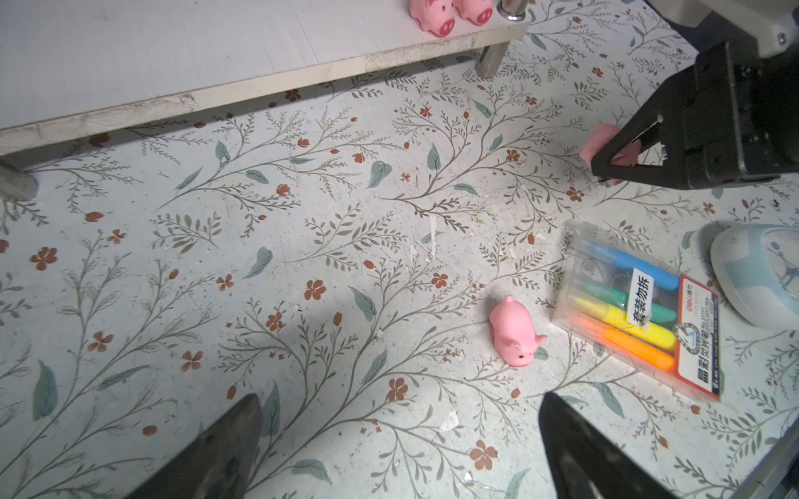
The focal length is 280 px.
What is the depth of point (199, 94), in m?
0.204
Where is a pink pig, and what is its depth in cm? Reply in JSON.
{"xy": [517, 342], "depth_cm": 20.7}
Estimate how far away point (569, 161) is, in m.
0.314
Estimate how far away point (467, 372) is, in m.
0.219
